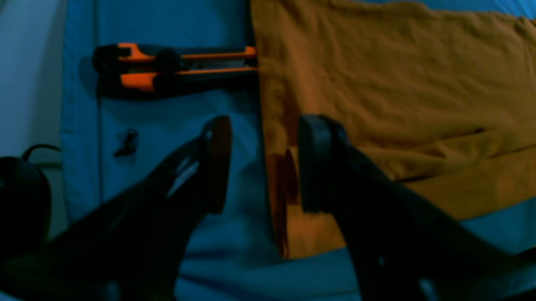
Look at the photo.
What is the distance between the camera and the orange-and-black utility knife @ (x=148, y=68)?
around 19.2 cm
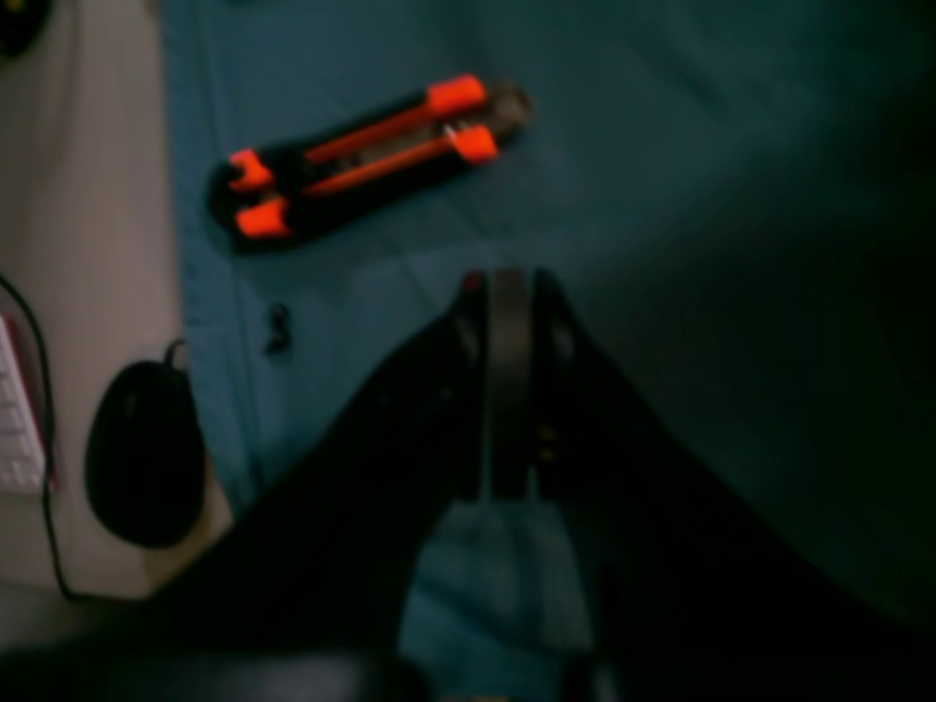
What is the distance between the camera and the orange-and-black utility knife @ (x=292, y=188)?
around 22.6 cm
